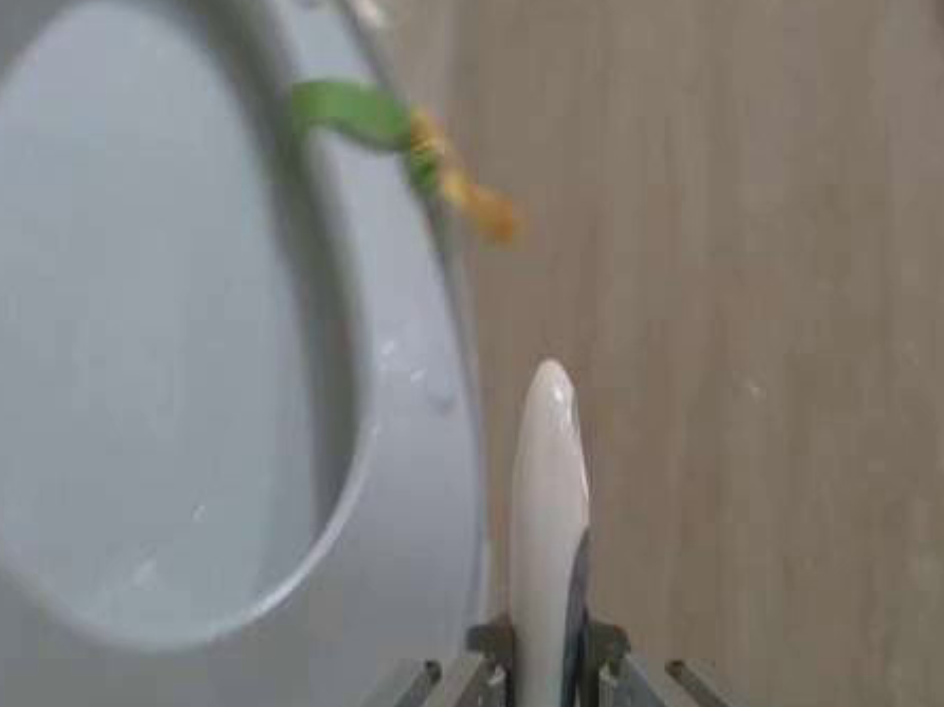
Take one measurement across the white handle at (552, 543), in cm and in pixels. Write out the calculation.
True size ≈ 2.2 cm
Opposite edges: (510, 542), (586, 544)
Apparent size = sqrt((586 - 510)^2 + (544 - 542)^2) = 76 px
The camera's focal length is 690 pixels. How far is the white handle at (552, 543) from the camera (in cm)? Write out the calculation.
Distance from the camera = focal length * true size / apparent size = 690 * 2.2 / 76 = 20.0 cm
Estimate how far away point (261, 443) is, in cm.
40.2
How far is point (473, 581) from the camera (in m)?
0.426
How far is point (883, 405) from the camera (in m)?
0.597
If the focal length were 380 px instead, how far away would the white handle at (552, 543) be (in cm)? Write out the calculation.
Distance from the camera = focal length * true size / apparent size = 380 * 2.2 / 76 = 11.0 cm
